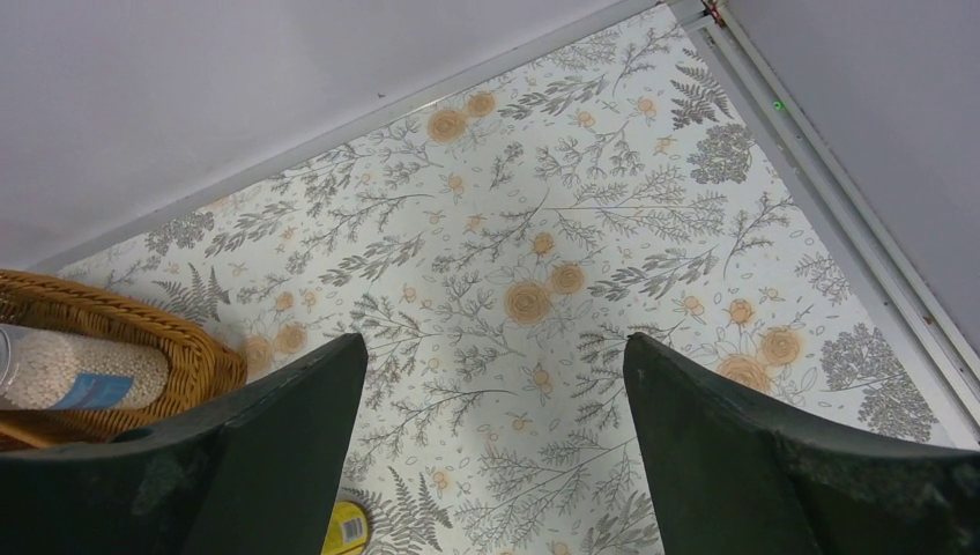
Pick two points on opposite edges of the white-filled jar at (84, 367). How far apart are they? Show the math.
Actual span ≈ 5.7 cm
Edges: (84, 337), (84, 408)
Span in pixels = 408 − 337 = 71 px
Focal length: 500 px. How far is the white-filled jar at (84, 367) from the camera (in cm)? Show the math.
Distance from the camera = focal length × actual span ÷ span in pixels = 500 × 5.7 ÷ 71 = 40.1 cm
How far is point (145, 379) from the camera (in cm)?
43.8
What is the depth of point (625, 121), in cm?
47.1
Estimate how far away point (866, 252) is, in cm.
41.7
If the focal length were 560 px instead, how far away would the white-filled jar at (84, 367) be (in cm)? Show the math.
Distance from the camera = focal length × actual span ÷ span in pixels = 560 × 5.7 ÷ 71 = 45.0 cm
